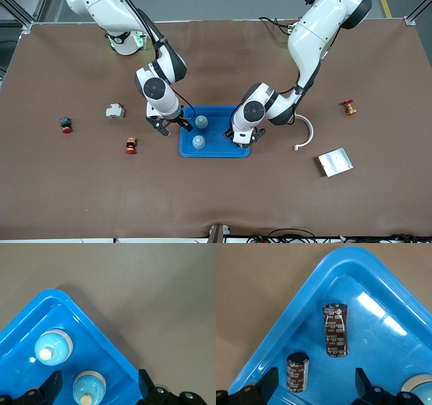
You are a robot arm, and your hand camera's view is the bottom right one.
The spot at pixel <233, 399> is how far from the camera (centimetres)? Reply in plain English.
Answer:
Approximately 10.0 cm.
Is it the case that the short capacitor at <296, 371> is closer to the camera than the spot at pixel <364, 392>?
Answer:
no
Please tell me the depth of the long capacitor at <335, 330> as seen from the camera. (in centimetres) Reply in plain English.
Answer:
Somewhere near 14.9 cm.
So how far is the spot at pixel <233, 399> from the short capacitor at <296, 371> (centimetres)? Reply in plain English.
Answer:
About 7.4 cm apart.
